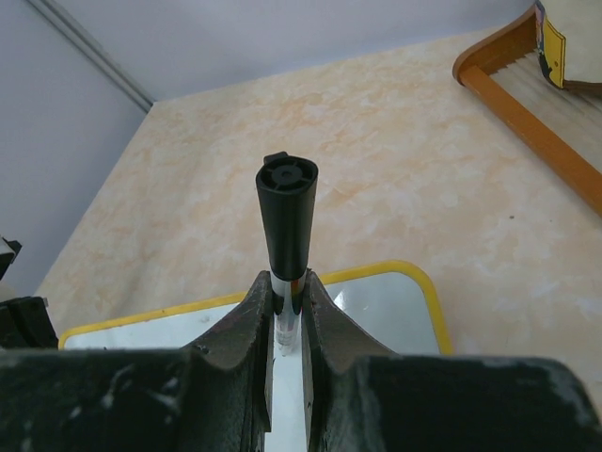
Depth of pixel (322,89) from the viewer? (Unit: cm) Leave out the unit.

55.5

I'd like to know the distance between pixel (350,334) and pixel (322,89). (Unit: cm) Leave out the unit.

52.2

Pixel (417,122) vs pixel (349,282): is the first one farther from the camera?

Yes.

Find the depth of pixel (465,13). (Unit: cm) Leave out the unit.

46.9

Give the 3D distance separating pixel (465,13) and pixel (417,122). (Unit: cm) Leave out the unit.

17.4

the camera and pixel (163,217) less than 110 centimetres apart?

Yes.

